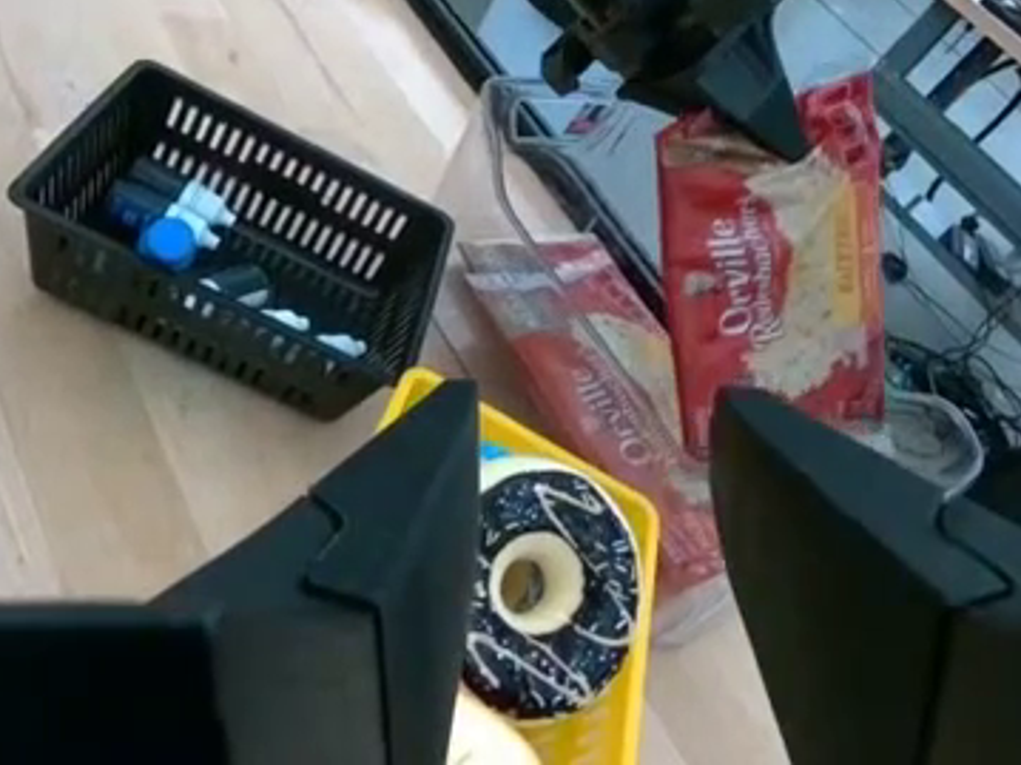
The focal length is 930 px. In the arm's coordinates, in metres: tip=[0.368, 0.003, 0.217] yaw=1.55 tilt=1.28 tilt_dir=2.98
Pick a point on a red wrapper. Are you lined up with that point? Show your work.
Red wrapper: pixel (772, 282)
Going straight down, the gripper lands: below the image
Gap right in the image ≈ 0.149 m
Gap up in the image ≈ 0.198 m
Image right, in the arm's axes = (cos(yaw), sin(yaw)) = (cos(1.55), sin(1.55)) = (0.021, 1.000)
Image up, in the arm's axes = (-sin(yaw), cos(yaw)) = (-1.000, 0.021)
Move = gap right × image right + gap up × image up = 0.149 × (0.021, 1.000) + 0.198 × (-1.000, 0.021) = (-0.195, 0.153) m
Target = tip + move = (0.368, 0.003) + (-0.195, 0.153) = (0.173, 0.156) m
Length of the move = √((-0.195)² + 0.153²) = 0.248 m
Lined up (within 0.02 m)? 0.248 ≥ 0.02, so no
